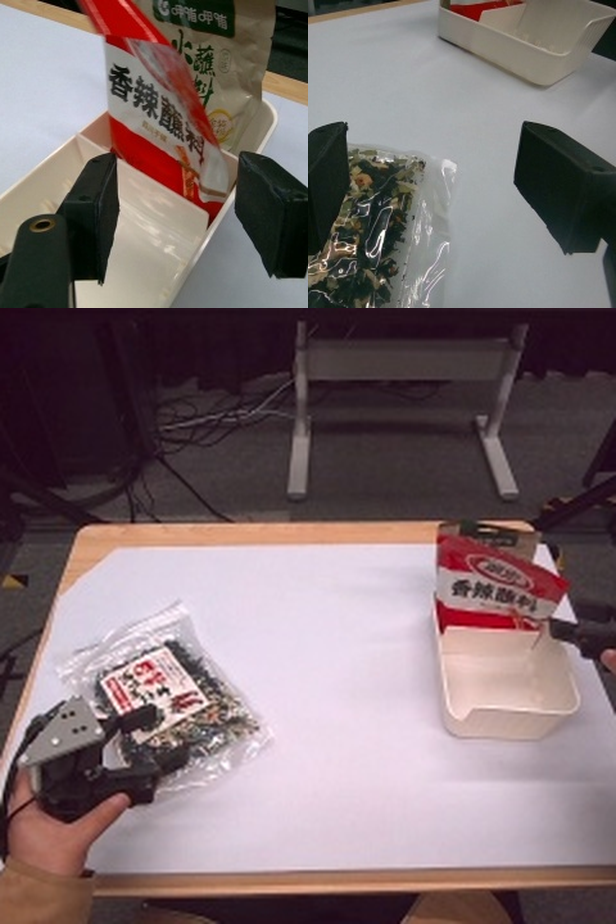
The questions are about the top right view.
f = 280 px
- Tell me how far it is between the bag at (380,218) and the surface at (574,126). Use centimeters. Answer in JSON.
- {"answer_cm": 27.5}
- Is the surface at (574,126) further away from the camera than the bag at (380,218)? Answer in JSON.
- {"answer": true}
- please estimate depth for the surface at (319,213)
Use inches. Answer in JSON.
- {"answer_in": 2.9}
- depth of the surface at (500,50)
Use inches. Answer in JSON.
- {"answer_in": 16.2}
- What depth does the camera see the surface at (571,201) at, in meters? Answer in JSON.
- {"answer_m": 0.086}
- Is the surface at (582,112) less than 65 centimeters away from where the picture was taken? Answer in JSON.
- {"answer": true}
